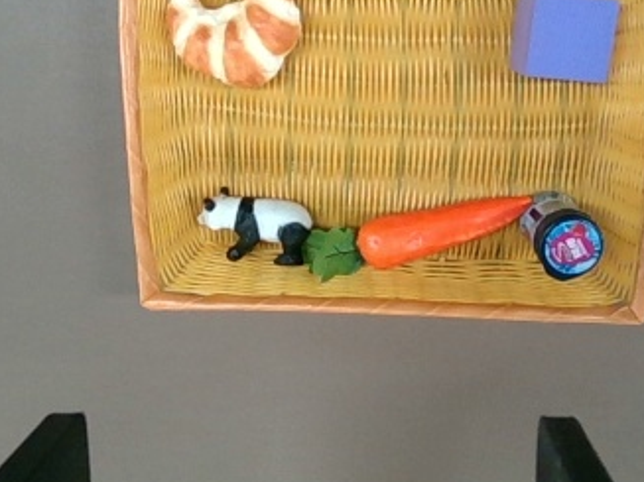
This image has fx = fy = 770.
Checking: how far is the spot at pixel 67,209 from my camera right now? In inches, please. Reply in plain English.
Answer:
Close to 25.8 inches.
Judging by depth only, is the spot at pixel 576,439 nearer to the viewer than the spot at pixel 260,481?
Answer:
Yes.
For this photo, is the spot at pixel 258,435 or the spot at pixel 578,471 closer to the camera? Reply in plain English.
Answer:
That's the spot at pixel 578,471.
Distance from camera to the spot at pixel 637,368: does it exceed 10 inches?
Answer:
Yes.
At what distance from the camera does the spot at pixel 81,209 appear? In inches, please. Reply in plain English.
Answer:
The spot at pixel 81,209 sits about 25.8 inches away.
